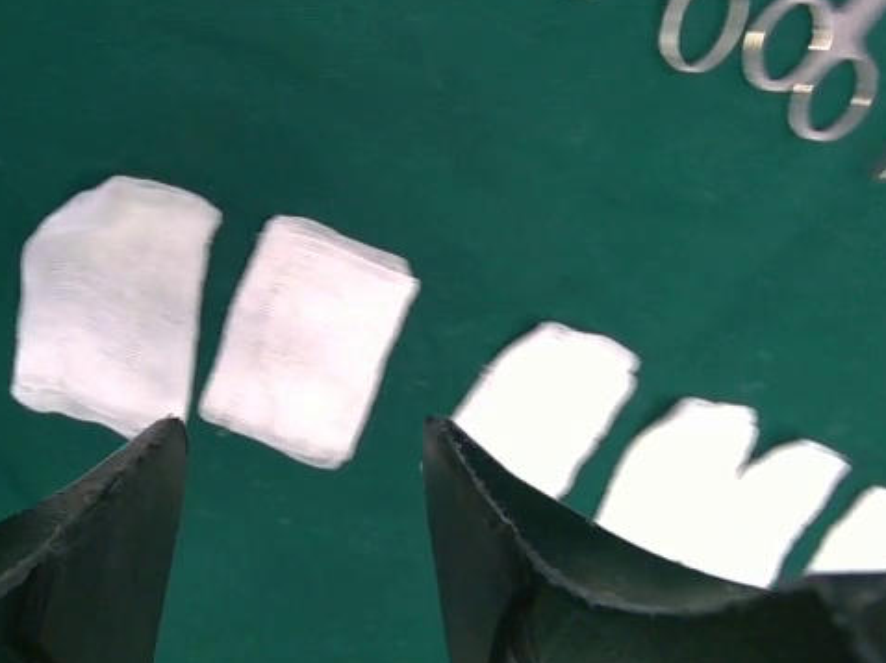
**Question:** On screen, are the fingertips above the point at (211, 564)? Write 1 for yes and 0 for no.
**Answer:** 1.

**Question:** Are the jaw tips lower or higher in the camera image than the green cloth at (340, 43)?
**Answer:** The jaw tips are lower in the camera image.

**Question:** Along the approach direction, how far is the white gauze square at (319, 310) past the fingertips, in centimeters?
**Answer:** About 5.8 cm, forward only.

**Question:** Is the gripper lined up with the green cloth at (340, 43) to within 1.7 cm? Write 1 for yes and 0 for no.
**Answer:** 0

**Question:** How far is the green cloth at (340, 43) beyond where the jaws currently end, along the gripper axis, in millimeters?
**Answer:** Approx. 93 mm.

